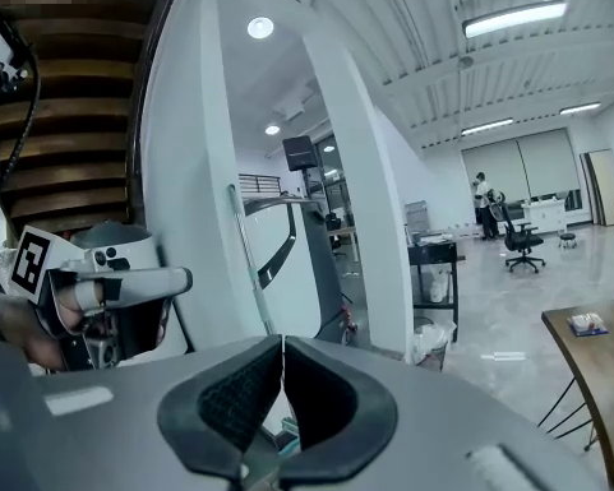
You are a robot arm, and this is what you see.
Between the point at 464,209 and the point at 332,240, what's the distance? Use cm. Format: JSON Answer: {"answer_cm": 396.1}
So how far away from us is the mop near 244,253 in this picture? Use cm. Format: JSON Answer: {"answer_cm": 53.3}
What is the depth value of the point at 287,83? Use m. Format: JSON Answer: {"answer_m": 4.749}
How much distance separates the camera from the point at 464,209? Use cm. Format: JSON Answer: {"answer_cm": 472.8}
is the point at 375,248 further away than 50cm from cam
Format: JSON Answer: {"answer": true}
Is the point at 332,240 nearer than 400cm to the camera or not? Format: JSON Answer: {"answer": false}
